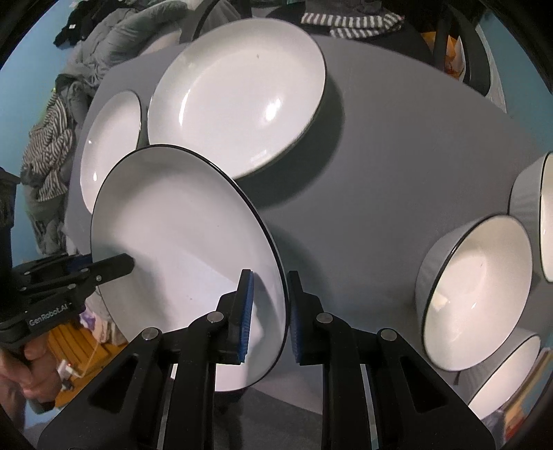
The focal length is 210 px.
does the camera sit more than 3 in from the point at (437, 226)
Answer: Yes
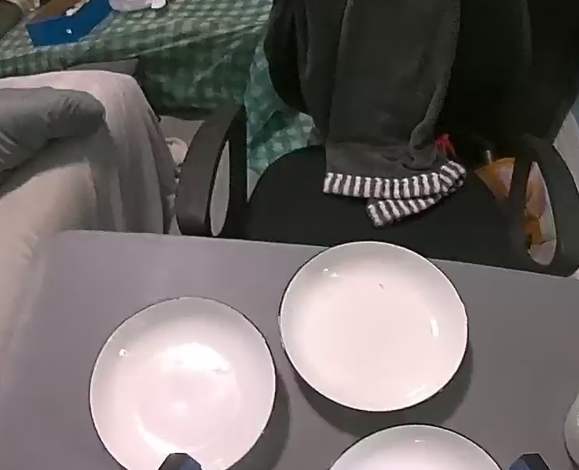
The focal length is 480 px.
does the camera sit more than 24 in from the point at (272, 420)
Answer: No
